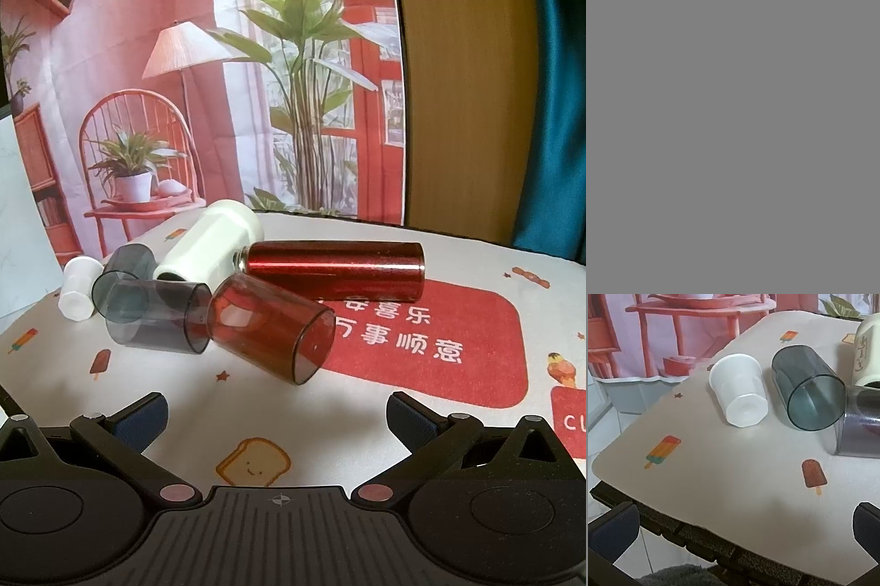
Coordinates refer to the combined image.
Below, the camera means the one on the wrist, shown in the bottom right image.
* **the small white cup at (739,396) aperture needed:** 6 cm
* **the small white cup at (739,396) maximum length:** 8 cm
